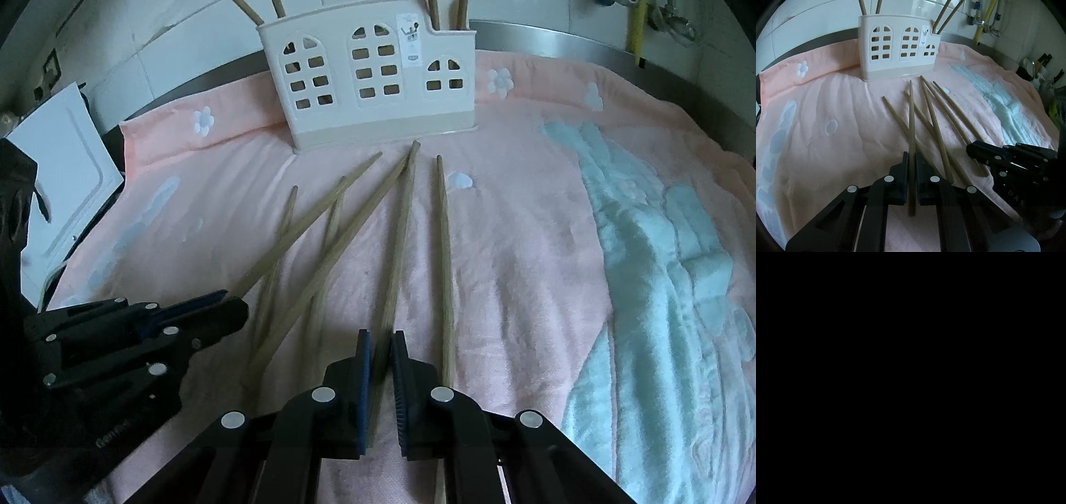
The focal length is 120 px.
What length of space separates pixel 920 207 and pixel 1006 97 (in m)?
0.399

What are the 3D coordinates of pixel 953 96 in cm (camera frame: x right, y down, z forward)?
(8.6, -6.1, 23.3)

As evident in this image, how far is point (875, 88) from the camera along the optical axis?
0.705 feet

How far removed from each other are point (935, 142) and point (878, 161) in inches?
2.95

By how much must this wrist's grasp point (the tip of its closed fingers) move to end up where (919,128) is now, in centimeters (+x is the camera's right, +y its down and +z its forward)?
(1.1, -3.1, 3.5)

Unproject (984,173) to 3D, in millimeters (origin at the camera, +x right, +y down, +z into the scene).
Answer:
(96, 64, 128)

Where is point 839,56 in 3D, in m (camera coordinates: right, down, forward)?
(-0.188, -0.179, 0.230)

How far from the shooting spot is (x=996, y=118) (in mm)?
208

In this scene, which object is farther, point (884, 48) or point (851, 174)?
point (884, 48)

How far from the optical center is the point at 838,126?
0.148 m

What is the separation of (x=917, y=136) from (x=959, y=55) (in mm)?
423

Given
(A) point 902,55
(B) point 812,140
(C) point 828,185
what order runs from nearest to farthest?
(C) point 828,185 → (B) point 812,140 → (A) point 902,55

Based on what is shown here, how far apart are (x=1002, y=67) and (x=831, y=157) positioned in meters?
0.772

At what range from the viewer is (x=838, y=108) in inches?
6.69

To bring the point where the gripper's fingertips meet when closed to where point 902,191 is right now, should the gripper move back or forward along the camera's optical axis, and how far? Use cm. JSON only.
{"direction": "back", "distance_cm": 6.3}

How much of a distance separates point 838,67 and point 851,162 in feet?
0.868

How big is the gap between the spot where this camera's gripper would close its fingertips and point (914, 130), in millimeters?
42

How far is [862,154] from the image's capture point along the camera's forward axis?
0.128 meters

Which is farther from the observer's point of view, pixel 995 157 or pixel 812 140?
pixel 812 140

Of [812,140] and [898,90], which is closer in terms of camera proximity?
[812,140]

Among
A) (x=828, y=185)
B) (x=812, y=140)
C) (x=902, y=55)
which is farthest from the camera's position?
(x=902, y=55)

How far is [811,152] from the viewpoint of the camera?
0.114 m

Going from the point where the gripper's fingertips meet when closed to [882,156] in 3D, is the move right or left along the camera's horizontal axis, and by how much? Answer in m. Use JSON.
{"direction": "left", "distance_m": 0.034}

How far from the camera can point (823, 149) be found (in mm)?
121

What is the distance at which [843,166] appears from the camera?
0.114 metres

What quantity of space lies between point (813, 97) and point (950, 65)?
0.418 meters

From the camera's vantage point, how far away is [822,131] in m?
0.137
